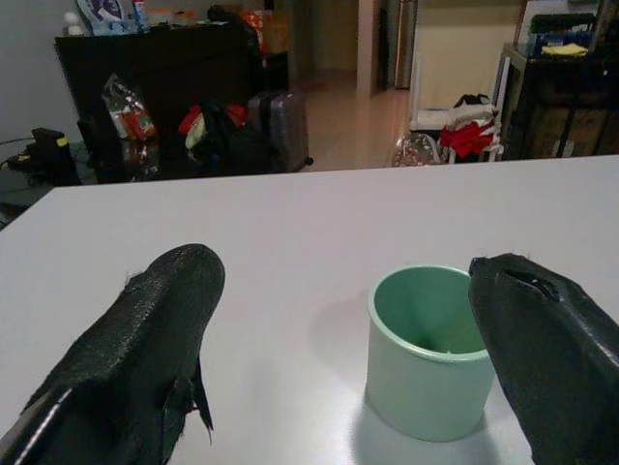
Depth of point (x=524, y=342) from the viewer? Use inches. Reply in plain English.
The range from the camera to point (x=524, y=342) is 3.0 inches.
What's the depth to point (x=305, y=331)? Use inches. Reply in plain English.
The distance from the camera to point (x=305, y=331) is 11.9 inches.
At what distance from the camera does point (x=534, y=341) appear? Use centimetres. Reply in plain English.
Point (x=534, y=341) sits 7.4 centimetres from the camera.
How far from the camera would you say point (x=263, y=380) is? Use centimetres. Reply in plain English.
Point (x=263, y=380) sits 26.7 centimetres from the camera.
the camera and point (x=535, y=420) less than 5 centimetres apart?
No.
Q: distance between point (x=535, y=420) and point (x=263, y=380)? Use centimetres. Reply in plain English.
The distance separating point (x=535, y=420) and point (x=263, y=380) is roughly 21.6 centimetres.
